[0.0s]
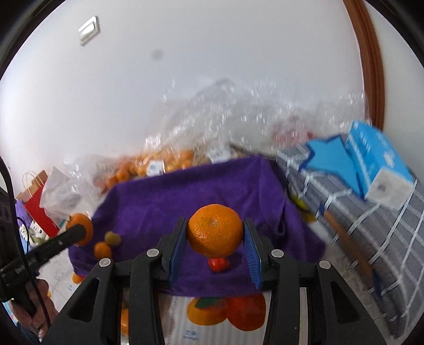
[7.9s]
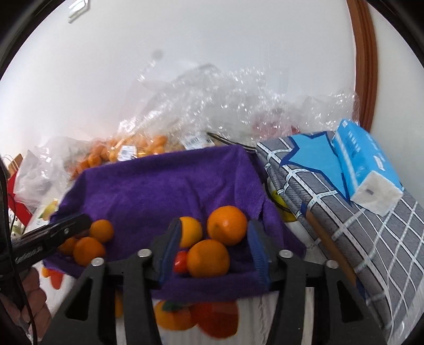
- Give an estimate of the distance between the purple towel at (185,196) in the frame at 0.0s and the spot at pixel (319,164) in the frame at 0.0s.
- 22.9 cm.
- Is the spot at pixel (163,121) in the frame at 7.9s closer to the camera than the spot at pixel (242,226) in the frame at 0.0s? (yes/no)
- No.
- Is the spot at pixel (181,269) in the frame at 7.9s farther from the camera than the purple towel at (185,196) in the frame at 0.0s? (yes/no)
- No.
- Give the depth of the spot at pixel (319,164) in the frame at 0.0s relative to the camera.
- 20.3 cm.
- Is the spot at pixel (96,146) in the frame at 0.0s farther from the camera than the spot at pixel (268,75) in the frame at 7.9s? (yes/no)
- Yes.
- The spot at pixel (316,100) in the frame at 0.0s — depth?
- 33.3 cm.
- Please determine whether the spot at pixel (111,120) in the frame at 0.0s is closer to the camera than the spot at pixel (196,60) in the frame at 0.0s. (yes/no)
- No.
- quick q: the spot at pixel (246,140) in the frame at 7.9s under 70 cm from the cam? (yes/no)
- Yes.
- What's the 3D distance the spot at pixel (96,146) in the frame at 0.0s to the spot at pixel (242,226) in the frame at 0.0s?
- 59.2 cm.
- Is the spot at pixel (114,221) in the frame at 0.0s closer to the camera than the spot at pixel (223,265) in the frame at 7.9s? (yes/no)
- No.
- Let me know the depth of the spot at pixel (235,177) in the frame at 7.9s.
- 22.9 cm.
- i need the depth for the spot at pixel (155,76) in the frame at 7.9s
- 31.2 cm.
